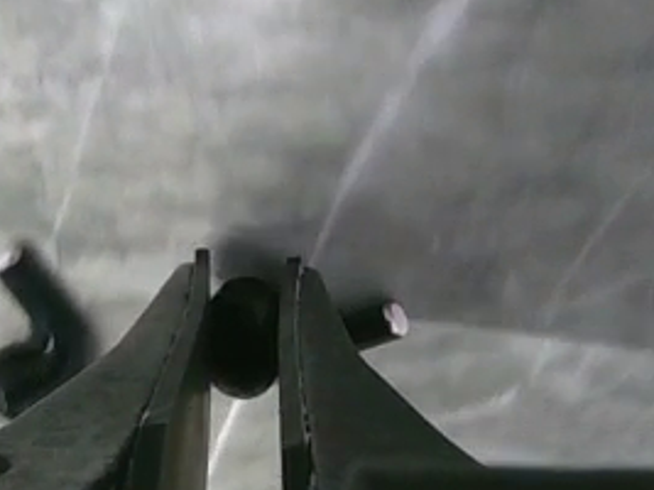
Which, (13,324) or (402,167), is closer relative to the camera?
(402,167)

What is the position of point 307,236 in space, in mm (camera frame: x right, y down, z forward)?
(-3, -2, 148)

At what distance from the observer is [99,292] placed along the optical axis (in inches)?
6.49

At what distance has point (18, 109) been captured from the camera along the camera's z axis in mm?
144

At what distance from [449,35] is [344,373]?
0.048 m

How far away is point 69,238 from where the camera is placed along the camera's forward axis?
159mm

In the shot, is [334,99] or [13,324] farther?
[13,324]

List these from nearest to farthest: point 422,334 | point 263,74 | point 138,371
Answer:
point 138,371 → point 263,74 → point 422,334

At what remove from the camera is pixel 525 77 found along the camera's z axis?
0.124 meters

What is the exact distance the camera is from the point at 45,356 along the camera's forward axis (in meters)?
0.168

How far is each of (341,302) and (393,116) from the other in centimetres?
3.6

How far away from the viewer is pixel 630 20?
11.6cm

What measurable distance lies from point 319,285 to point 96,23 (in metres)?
0.048

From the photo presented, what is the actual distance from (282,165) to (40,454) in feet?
0.233

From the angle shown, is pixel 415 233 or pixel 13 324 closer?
pixel 415 233

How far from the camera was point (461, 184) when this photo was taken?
13.6 centimetres

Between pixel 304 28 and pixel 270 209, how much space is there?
3.1 cm

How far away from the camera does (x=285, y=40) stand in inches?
5.01

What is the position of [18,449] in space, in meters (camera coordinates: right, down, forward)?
(-0.025, 0.016, 0.078)

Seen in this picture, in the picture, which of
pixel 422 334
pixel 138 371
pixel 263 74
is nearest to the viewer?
pixel 138 371

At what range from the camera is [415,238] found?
0.144 metres

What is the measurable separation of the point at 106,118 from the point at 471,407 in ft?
0.248

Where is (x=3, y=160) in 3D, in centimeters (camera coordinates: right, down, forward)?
(-5.2, -1.4, 15.1)
